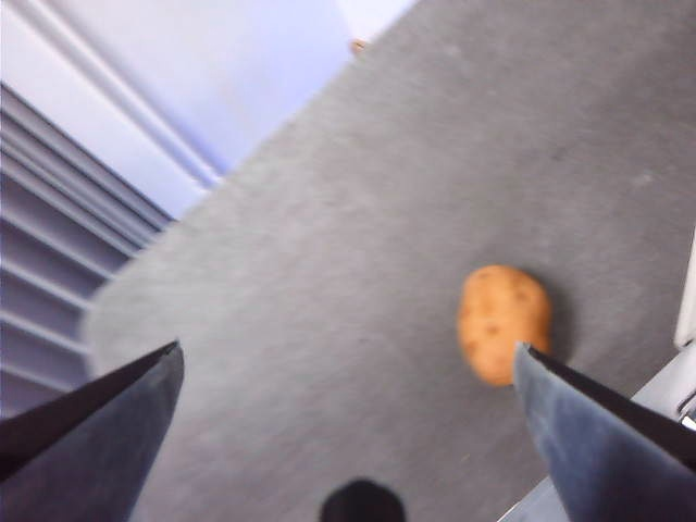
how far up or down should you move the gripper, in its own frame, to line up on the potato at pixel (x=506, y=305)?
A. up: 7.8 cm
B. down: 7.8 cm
B

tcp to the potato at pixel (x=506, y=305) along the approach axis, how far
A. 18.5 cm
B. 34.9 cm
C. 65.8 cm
A

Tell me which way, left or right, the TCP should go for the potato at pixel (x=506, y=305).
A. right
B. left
A

